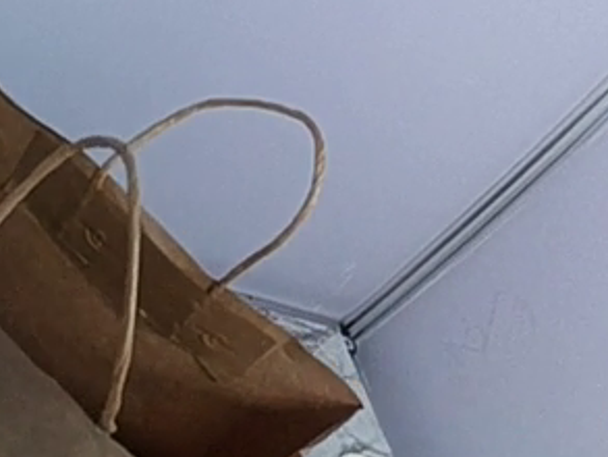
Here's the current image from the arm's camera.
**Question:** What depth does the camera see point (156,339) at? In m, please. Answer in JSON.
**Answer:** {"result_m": 0.345}

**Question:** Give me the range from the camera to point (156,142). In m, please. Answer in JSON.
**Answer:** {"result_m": 0.712}

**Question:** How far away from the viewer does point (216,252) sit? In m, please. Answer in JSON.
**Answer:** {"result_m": 0.872}

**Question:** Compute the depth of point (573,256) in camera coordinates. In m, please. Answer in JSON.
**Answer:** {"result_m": 0.894}

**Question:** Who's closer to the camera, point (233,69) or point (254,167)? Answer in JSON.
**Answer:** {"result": "point (233,69)"}

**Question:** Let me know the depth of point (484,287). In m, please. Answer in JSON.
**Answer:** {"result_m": 0.978}

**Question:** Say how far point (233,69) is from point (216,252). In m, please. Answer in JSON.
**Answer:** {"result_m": 0.271}

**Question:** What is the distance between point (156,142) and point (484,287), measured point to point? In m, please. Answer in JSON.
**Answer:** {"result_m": 0.518}

